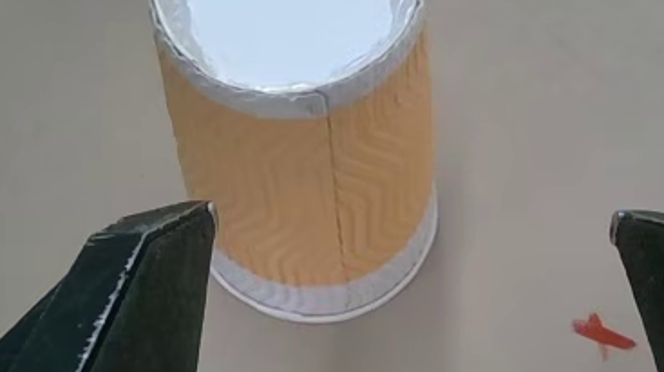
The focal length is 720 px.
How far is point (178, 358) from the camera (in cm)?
8.2
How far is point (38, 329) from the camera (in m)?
0.064
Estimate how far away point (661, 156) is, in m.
0.219
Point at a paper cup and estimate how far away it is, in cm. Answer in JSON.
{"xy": [303, 132], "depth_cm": 14.1}
